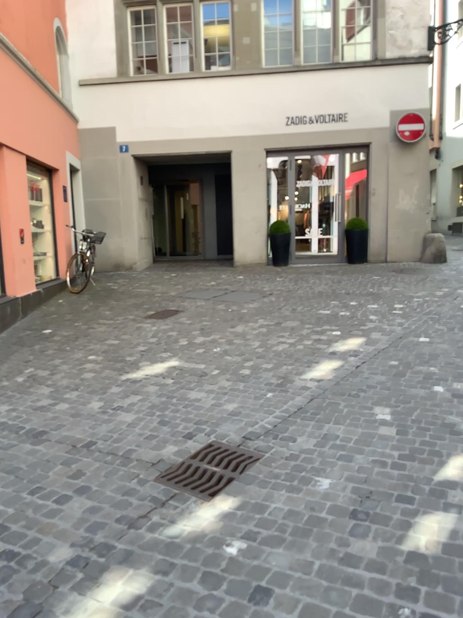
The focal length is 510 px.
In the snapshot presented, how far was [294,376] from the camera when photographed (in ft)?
13.5

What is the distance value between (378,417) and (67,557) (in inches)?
79.1

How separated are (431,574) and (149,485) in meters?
1.39

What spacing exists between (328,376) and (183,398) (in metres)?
1.17

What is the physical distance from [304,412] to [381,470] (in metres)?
0.85

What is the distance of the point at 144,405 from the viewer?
3.68 meters

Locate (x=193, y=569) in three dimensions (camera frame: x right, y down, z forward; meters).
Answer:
(-0.15, 1.02, 1.98)

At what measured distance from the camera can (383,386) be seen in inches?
149

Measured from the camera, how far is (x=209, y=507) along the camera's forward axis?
241 centimetres

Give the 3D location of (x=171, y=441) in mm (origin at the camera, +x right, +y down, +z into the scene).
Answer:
(-374, 821, 3119)

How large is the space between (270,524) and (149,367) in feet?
8.13

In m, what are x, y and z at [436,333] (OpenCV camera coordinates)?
(1.98, 0.25, 4.95)

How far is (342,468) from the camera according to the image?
268 centimetres

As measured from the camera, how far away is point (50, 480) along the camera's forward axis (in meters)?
2.72

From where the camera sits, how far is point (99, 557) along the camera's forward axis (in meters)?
2.08

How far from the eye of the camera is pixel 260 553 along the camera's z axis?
6.74 feet

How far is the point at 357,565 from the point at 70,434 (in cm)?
202

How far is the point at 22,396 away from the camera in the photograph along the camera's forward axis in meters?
4.03
